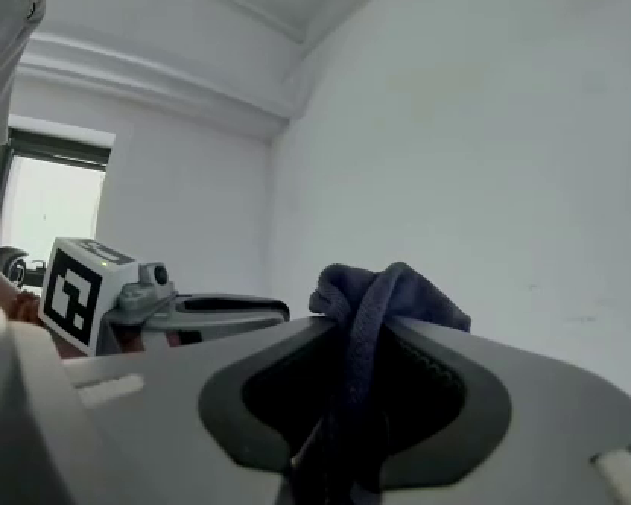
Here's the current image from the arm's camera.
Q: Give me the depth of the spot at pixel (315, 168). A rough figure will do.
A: about 1180 mm
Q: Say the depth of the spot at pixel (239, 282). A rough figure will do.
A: about 1650 mm
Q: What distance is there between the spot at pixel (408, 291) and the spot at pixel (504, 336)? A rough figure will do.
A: about 592 mm
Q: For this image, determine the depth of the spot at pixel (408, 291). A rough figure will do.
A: about 114 mm
